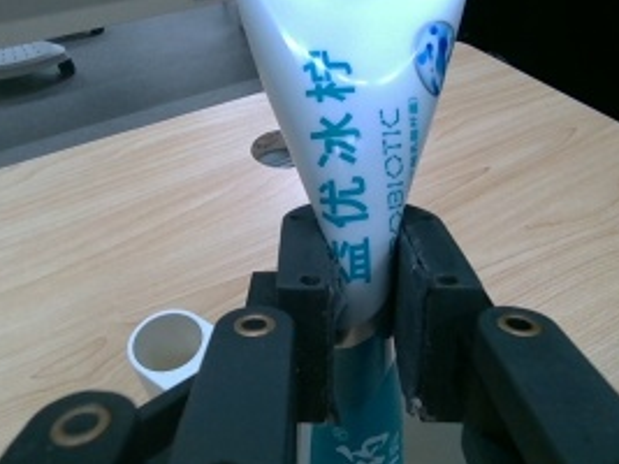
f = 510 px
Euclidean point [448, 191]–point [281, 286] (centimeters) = 28.2
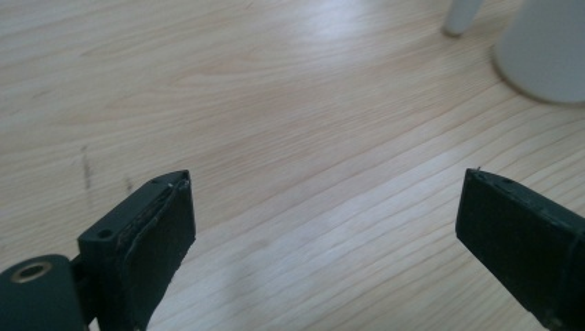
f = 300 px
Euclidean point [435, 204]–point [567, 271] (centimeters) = 10.1
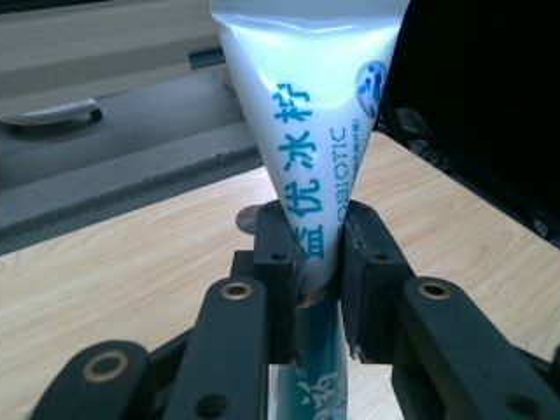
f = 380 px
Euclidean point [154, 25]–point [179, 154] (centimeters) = 50.6
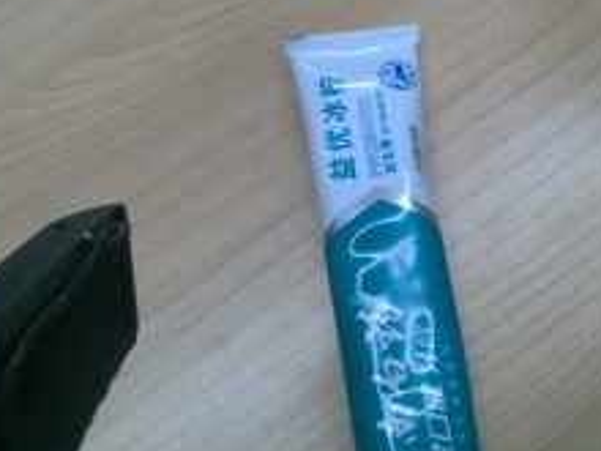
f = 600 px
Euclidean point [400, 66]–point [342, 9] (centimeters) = 4.0
